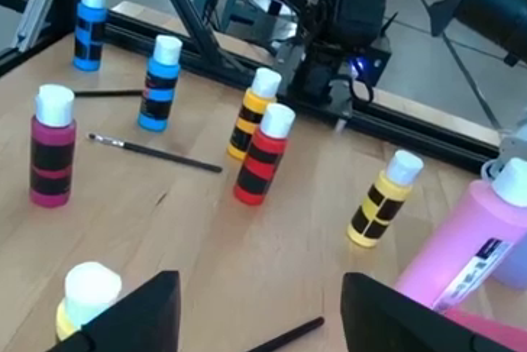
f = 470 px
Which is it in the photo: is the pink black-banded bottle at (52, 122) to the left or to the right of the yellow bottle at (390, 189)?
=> left
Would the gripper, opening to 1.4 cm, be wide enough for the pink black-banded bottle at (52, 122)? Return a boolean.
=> false
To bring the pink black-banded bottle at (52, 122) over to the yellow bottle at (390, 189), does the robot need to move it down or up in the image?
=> down
